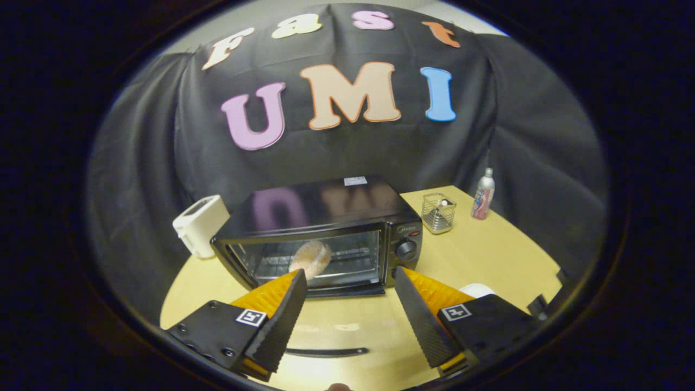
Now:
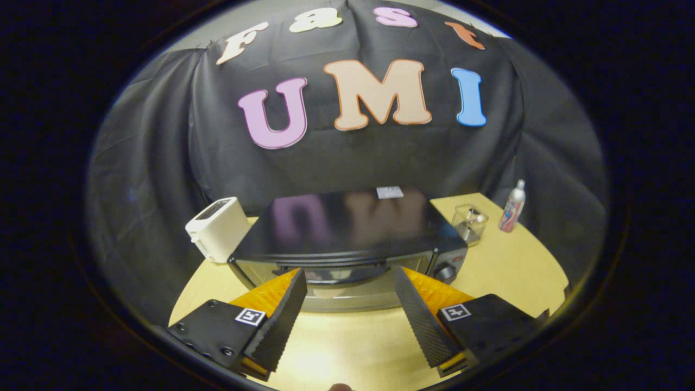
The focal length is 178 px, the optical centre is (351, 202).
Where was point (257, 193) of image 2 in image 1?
[238, 192]
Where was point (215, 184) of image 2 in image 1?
[199, 185]
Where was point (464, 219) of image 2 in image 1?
[433, 207]
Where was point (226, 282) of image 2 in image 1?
[213, 277]
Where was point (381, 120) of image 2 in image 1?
[352, 119]
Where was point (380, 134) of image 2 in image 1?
[352, 132]
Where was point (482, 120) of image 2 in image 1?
[451, 116]
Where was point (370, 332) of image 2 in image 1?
[346, 313]
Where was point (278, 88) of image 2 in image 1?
[258, 92]
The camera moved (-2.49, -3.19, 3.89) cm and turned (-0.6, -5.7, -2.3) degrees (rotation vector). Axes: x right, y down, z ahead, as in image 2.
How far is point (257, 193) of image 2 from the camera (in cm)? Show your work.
Same point in image 1: (238, 192)
Lens distortion: too large to triangulate
Depth by eye: about 71.2 cm
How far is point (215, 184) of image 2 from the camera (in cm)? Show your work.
Same point in image 1: (199, 185)
Lens distortion: too large to triangulate
Depth by eye: about 67.8 cm
